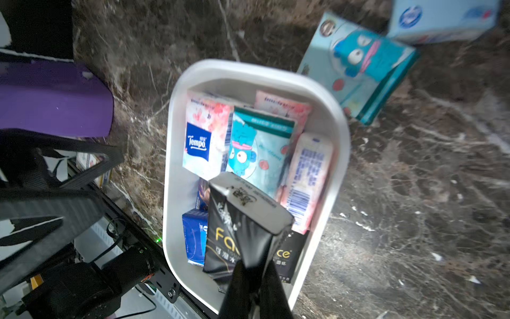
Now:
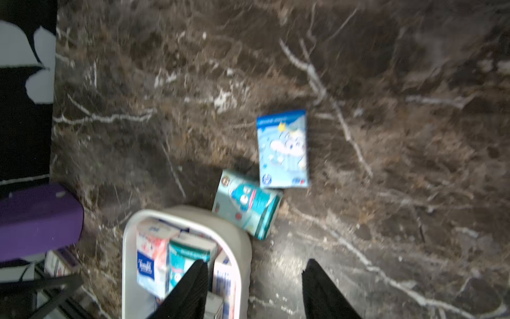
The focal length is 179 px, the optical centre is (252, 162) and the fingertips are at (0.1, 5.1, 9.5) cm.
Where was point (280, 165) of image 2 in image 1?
out of view
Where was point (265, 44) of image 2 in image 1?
out of view
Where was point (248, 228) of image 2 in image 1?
[349, 105]
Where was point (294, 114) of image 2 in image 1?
out of view
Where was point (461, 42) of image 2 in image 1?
out of view
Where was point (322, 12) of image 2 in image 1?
out of view
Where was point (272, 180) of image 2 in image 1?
[421, 17]
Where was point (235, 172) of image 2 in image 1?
[343, 18]
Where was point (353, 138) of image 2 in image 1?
out of view
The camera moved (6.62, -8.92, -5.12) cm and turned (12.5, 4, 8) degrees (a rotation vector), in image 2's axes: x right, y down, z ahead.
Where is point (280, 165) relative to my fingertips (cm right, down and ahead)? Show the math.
In image 1: out of view, so can't triangulate
Depth by eye ~ 18.5 cm
Right of the camera ~ 3.0 cm
Down from the camera ~ 0.2 cm
Offset = (right, down, depth) - fingertips = (3.0, 0.2, 18.5) - (0.1, 5.1, 9.5) = (2.9, -4.9, 9.0) cm
Would the fingertips close on that exact spot? no
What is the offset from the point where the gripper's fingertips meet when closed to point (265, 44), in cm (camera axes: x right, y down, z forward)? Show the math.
In image 1: out of view, so can't triangulate
Depth by eye ~ 20.8 cm
Right of the camera ~ 1.6 cm
Down from the camera ~ -12.8 cm
Offset = (right, down, depth) - fingertips = (1.6, -12.8, 20.8) - (0.1, 5.1, 9.5) = (1.5, -17.9, 11.3) cm
Would the fingertips close on that exact spot? no
